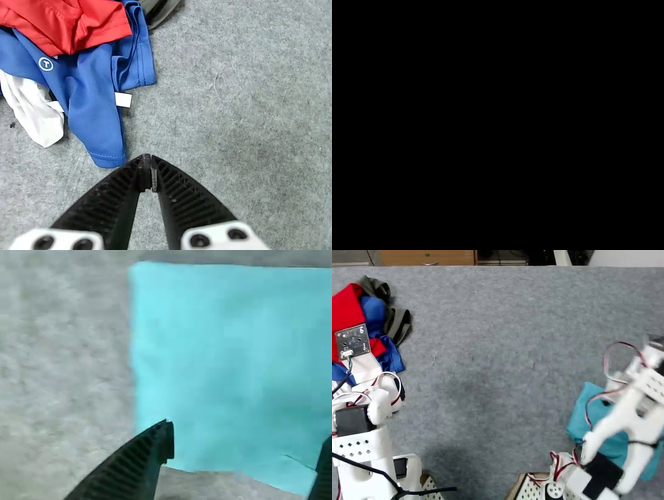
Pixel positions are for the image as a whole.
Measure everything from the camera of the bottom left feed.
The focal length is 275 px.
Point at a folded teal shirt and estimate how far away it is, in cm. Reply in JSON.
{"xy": [243, 341], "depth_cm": 19.3}
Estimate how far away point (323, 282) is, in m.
0.176
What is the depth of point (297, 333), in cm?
18.4
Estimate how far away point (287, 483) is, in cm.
23.7
